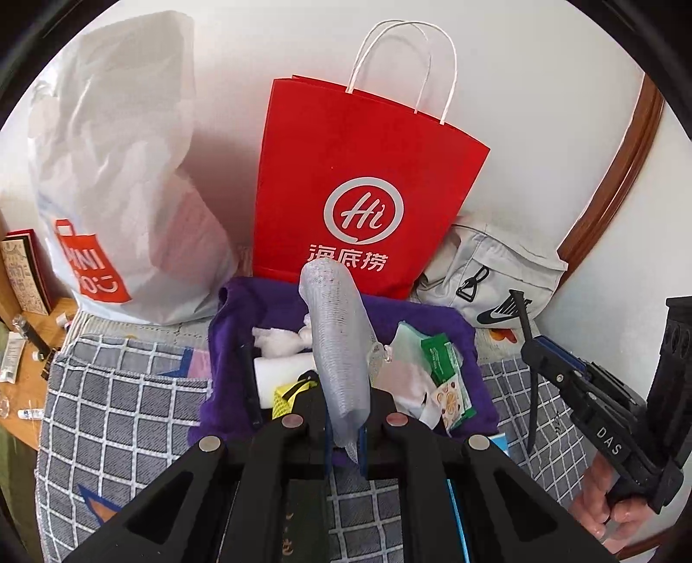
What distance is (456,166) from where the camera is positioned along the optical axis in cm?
23.2

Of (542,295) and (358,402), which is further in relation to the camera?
(542,295)

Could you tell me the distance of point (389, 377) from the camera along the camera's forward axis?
294mm

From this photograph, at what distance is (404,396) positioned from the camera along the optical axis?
0.269 m

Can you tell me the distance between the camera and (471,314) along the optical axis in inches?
15.93

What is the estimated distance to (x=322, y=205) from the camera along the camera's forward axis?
258 mm

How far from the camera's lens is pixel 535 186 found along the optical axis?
0.383 meters

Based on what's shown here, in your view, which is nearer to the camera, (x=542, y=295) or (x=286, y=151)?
(x=286, y=151)

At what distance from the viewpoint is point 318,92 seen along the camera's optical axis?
0.169 meters

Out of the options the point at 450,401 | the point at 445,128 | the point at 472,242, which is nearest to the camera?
the point at 445,128

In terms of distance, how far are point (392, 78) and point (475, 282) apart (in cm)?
31.7

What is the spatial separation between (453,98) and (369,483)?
1.608 feet

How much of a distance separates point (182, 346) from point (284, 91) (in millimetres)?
287

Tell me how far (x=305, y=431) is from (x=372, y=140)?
230mm

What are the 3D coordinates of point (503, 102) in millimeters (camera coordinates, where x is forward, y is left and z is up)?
(262, -246, 301)

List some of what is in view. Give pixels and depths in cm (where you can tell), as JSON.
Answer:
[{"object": "checked bedcover", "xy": [120, 411]}, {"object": "purple cloth", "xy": [242, 312], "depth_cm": 29.2}, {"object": "white plastic bag", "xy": [120, 173]}, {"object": "red paper bag", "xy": [367, 194], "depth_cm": 25.1}, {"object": "white mesh pouch", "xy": [337, 338]}]

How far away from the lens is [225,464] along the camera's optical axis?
62mm

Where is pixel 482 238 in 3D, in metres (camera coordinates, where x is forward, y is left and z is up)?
(0.336, -0.202, 0.090)
